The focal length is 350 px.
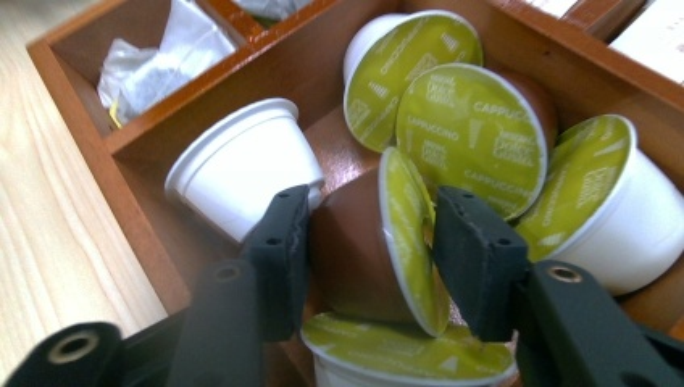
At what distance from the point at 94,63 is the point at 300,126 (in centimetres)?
8.6

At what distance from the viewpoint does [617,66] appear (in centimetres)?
9.4

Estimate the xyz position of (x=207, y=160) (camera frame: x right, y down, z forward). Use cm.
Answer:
(-3.9, -0.9, 10.1)

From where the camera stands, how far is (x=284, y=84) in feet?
0.42

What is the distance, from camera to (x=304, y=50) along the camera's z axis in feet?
0.41

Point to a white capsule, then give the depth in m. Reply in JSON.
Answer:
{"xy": [244, 170], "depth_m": 0.102}

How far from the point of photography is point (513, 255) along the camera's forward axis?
66 mm

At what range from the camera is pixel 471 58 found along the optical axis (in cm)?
12.3

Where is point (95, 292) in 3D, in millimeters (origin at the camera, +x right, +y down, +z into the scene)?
(-98, 40, 139)

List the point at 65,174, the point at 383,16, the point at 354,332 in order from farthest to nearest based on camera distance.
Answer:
the point at 65,174, the point at 383,16, the point at 354,332

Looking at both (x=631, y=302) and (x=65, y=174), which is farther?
(x=65, y=174)

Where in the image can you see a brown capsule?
[355, 249]

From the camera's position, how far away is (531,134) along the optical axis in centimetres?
9.1

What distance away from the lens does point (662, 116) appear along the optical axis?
9.0cm

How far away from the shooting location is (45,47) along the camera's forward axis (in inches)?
4.95

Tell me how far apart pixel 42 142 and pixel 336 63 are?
0.508 feet

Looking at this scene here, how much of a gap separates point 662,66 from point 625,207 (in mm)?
55

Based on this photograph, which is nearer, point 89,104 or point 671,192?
point 671,192

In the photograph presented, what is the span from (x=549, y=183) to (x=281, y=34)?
0.10 meters
